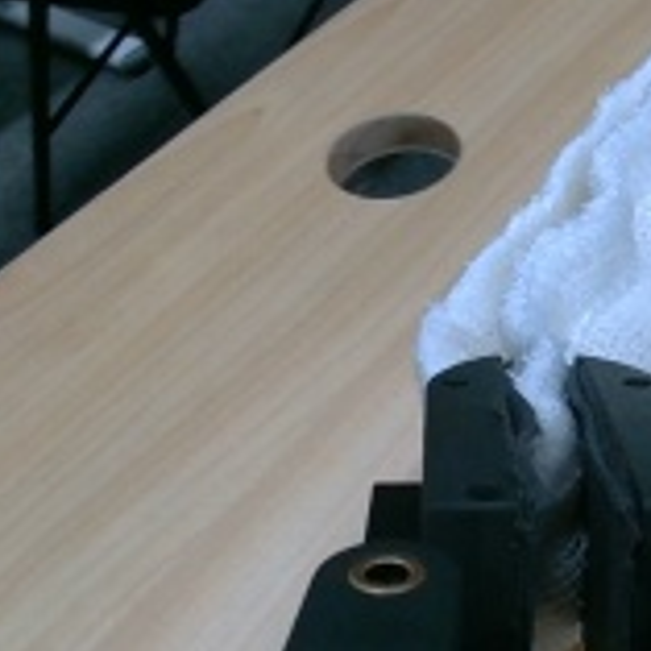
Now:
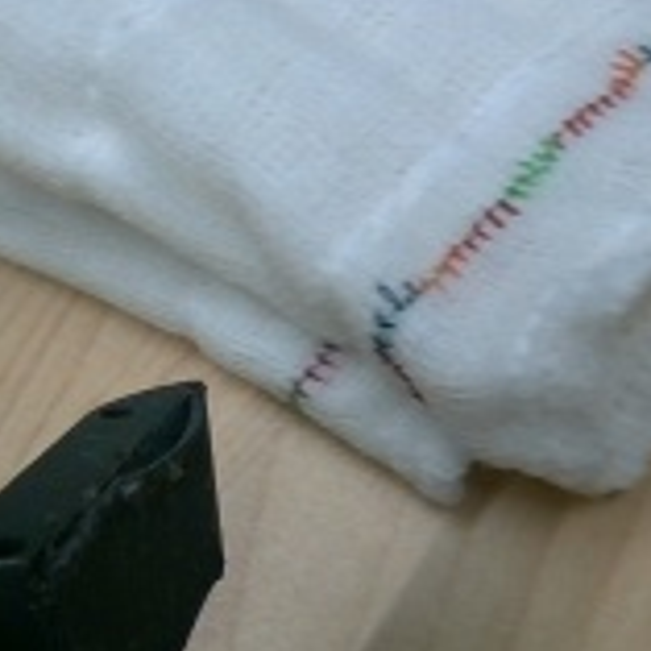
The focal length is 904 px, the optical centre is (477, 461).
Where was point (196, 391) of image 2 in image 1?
on the gripper
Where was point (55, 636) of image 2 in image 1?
on the gripper
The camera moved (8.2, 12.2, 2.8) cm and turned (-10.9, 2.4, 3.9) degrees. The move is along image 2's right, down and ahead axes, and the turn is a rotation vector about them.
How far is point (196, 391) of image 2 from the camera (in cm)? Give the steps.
Same point in image 1: it moves with the camera, so can't triangulate
Depth by eye ≈ 9.8 cm
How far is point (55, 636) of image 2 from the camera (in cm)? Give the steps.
Same point in image 1: it moves with the camera, so can't triangulate
Depth by eye ≈ 6.8 cm
